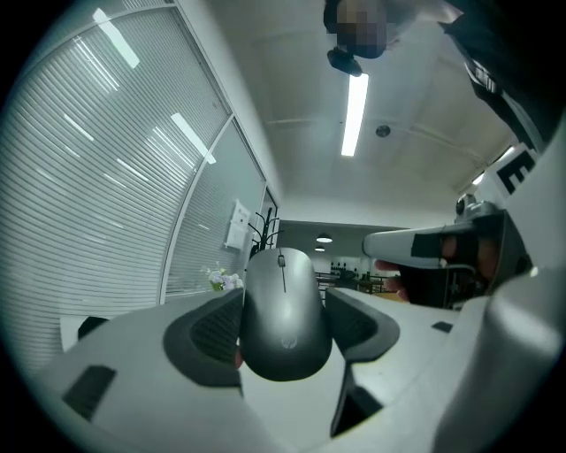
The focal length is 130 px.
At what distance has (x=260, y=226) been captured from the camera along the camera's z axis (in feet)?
6.140

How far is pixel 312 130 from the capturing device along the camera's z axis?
202.8 centimetres

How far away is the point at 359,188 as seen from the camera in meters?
2.712

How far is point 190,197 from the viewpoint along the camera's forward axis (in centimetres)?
76.1

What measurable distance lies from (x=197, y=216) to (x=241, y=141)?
3.038ft

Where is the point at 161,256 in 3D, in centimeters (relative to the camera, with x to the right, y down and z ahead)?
(-68.5, 17.5, 58.1)

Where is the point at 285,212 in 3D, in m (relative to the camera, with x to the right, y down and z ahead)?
(0.038, -0.276, 2.960)

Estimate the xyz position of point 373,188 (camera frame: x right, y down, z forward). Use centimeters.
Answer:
(205.3, -84.6, 263.6)

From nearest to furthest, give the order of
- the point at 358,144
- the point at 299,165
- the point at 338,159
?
the point at 358,144, the point at 338,159, the point at 299,165

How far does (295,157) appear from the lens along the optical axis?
8.755 feet

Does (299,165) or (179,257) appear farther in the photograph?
(299,165)

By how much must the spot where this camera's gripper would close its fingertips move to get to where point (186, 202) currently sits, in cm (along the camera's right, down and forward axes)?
(-62.2, -19.8, 61.4)

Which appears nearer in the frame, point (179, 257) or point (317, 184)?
point (179, 257)

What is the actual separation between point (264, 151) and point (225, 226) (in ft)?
4.278

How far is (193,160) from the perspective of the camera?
728 millimetres

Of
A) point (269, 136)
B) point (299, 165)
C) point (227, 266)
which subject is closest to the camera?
point (227, 266)

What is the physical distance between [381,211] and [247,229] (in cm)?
275.3

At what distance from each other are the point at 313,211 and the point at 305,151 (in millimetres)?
1253

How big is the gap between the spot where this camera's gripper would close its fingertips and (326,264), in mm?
5563

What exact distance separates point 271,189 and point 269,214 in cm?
96.9

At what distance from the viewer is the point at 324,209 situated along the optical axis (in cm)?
279.5

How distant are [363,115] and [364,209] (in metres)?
1.882

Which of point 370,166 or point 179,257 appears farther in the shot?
point 370,166

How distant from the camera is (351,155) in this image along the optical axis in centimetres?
180.1

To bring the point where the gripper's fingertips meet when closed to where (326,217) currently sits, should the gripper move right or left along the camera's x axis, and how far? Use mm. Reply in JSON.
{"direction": "right", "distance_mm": 913}

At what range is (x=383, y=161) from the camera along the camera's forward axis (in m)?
2.299

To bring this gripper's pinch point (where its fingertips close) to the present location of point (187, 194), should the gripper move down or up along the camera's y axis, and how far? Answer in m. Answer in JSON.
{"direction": "up", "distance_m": 0.251}
